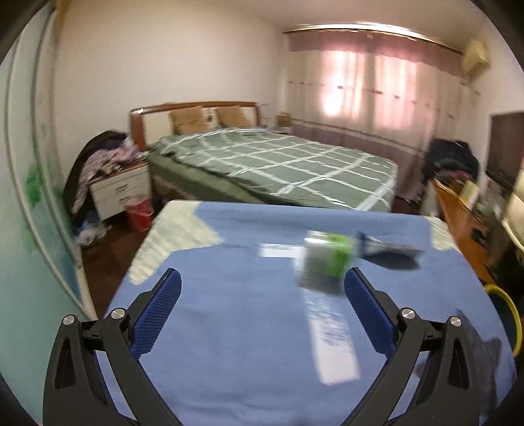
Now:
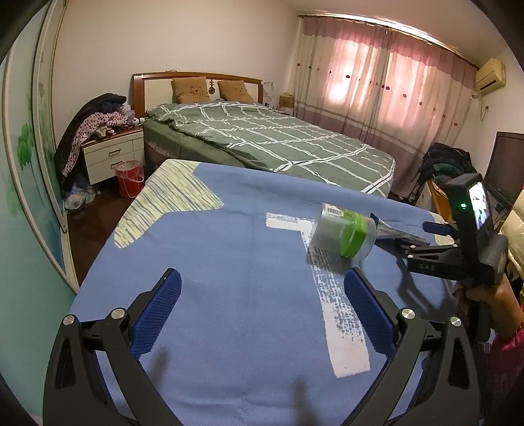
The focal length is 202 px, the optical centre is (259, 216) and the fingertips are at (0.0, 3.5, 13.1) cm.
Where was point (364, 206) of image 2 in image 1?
[354, 226]
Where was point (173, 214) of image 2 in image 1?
[179, 252]
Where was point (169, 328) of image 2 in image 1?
[173, 344]
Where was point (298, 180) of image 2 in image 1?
[290, 209]
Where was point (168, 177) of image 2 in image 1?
[173, 218]
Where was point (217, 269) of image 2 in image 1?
[217, 297]
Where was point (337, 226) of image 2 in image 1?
[322, 252]
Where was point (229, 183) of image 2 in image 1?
[227, 220]
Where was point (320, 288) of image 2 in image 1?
[309, 308]
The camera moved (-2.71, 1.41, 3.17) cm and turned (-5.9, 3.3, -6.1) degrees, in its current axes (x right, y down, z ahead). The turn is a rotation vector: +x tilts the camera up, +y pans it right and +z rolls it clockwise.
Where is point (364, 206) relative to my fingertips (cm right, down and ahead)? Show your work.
Same point in image 1: (354, 226)
Lens distortion: too large to triangulate
Depth by eye ~ 31.2 cm
Right of the camera ~ 17.8 cm
Down from the camera ~ -1.6 cm
Offset = (right, down, depth) - fingertips = (17.8, -1.6, 31.2) - (0.0, 3.5, 13.1) = (17.8, -5.1, 18.1) cm
Would closing now pinch that exact spot? no
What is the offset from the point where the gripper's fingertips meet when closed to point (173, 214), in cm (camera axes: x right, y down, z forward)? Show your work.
Same point in image 1: (179, 252)
Lens distortion: small
With the camera's turn undone = (179, 252) rotated by (5.9, -3.3, 6.1) degrees = (164, 222)
Disparity in x = 164 - 173 = -9 px, too small to triangulate
Depth by eye ~ 24.1 cm
Right of the camera ~ -11.0 cm
Down from the camera ~ -0.2 cm
Offset = (right, down, depth) - fingertips = (-11.0, -0.2, 24.1) - (0.0, 3.5, 13.1) = (-11.0, -3.7, 11.0) cm
Would closing now pinch that exact spot? no
